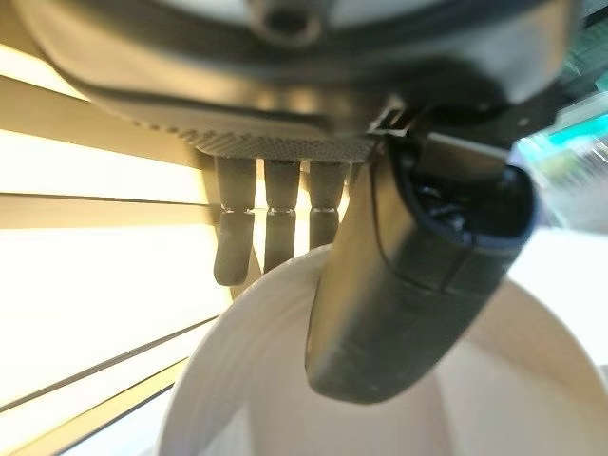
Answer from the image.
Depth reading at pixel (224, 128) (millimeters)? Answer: Roughly 66 mm from the viewpoint.
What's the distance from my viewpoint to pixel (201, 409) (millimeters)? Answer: I'd say 110 mm.
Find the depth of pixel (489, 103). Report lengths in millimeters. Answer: Maybe 50 mm.
